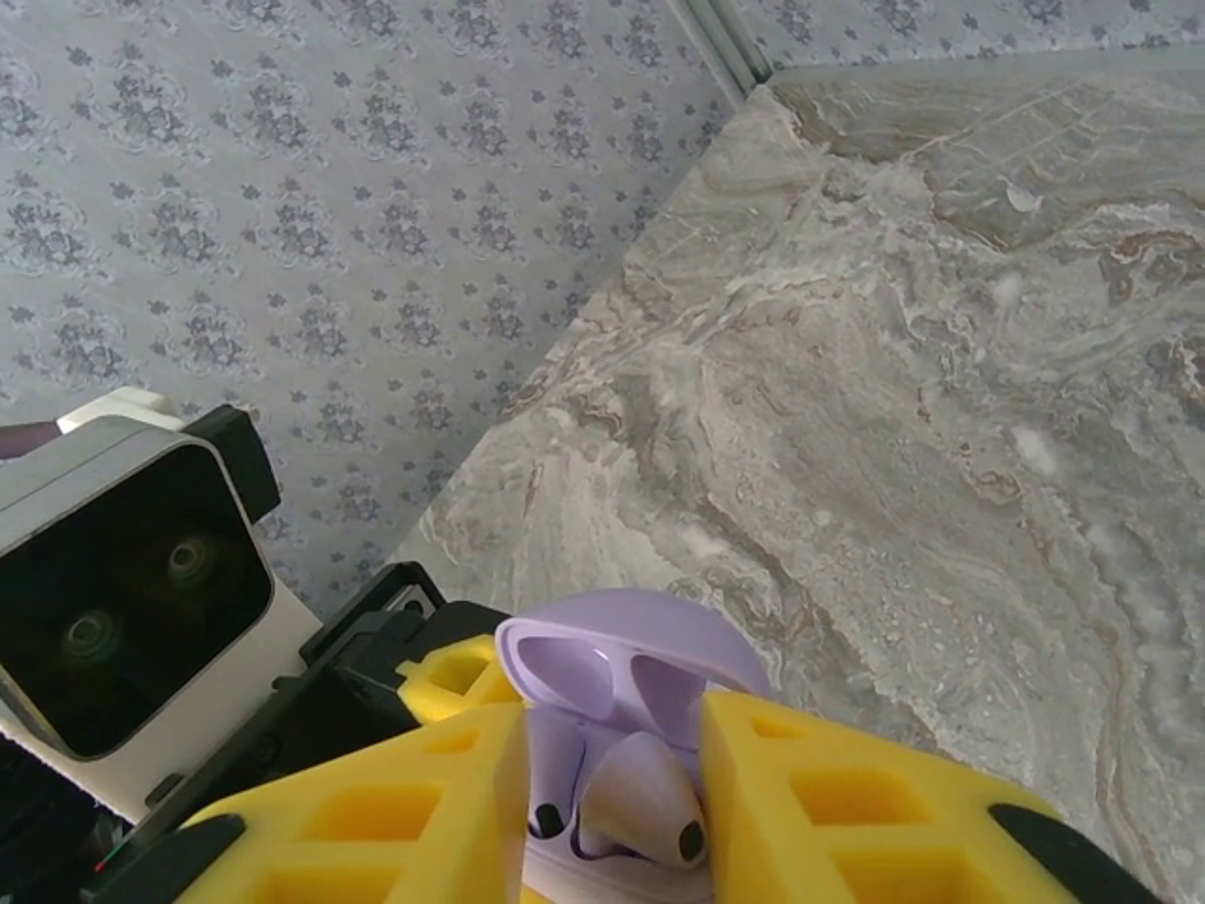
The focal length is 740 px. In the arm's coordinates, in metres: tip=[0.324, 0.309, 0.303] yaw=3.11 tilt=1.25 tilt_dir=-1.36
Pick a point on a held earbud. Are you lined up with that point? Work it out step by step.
Held earbud: at (631, 791)
Going straight down, the gripper lands at: (615, 732)
Offset right in the picture ≈ 0.002 m
Offset up in the picture ≈ -0.008 m
Picture right, in the arm's axes = (cos(yaw), sin(yaw)) = (cos(3.11), sin(3.11)) = (-1.000, 0.032)
Picture up, in the arm's axes = (-sin(yaw), cos(yaw)) = (-0.032, -1.000)
Move = offset right × picture right + offset up × picture up = 0.002 × (-1.000, 0.032) + (-0.008) × (-0.032, -1.000) = (-0.002, 0.008) m
Goal = tip + move = (0.324, 0.309) + (-0.002, 0.008) = (0.322, 0.317) m
Length of the move = √((-0.002)² + 0.008²) = 0.008 m
Lined up (within 0.02 m)? 0.008 < 0.02, so yes
